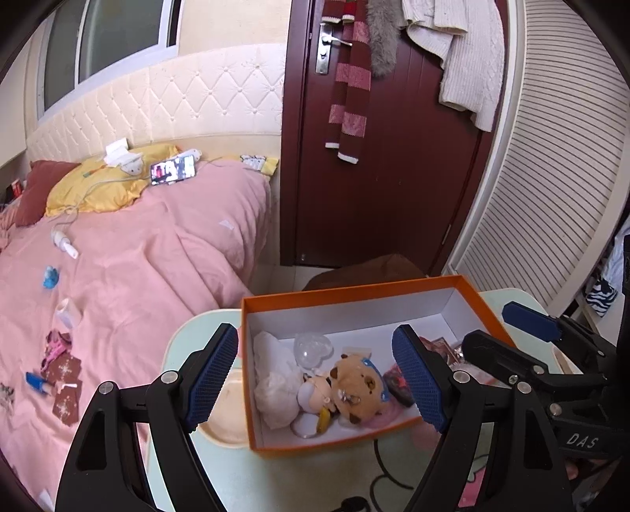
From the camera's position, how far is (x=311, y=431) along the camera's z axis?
0.168 m

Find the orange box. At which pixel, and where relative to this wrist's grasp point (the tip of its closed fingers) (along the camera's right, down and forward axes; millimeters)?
(356, 292), offset (40, -9, 88)

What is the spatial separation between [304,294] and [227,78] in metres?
0.800

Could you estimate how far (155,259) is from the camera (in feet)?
1.230

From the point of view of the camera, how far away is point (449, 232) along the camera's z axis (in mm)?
952

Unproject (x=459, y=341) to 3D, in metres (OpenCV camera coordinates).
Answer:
(0.174, 0.092, 0.240)

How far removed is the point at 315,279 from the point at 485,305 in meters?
0.692

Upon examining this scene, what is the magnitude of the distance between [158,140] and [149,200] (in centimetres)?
37.7

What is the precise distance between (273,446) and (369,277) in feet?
2.238

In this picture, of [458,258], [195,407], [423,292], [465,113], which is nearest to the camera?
[195,407]

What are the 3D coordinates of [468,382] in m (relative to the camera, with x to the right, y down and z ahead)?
(0.055, 0.042, 0.065)

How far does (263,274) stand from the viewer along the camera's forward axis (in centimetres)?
103.5

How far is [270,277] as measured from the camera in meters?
1.050

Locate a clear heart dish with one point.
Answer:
[311,349]

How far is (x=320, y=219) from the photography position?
0.956 meters

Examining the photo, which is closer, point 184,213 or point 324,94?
point 184,213

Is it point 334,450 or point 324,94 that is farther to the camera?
point 324,94

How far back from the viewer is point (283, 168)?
2.660 ft

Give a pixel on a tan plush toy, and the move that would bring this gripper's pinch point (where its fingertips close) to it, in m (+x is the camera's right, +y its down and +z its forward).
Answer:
(360, 388), offset (0.032, 0.049, 0.015)

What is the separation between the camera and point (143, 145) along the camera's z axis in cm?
71.7
